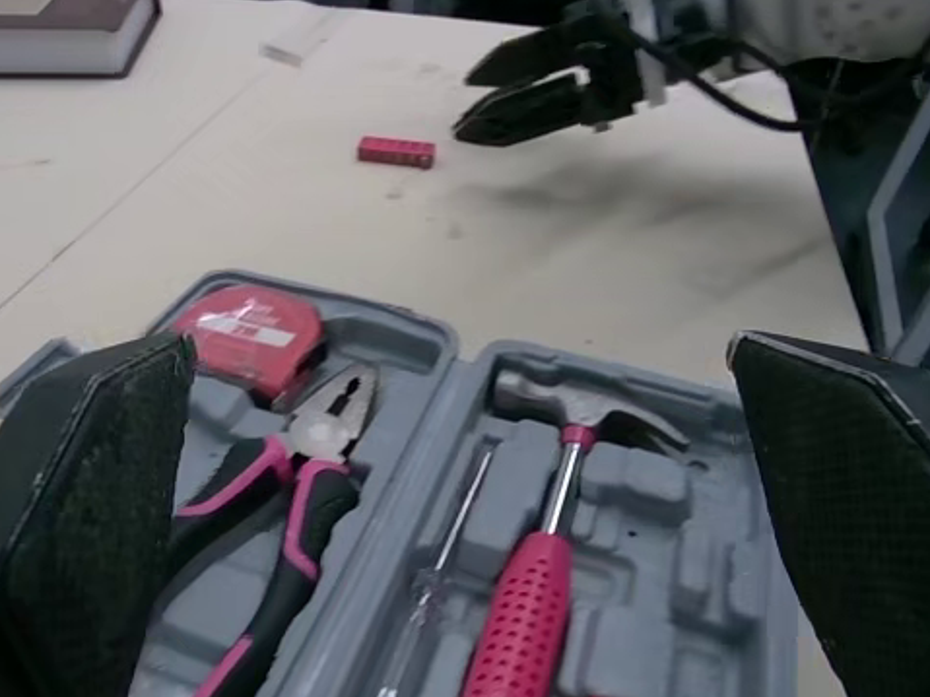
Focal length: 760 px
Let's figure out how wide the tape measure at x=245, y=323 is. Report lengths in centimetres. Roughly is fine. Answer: About 6 centimetres across.
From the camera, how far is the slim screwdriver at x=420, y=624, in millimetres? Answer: Estimated at 219 millimetres.
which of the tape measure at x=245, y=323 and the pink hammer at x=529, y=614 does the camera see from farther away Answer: The tape measure is more distant.
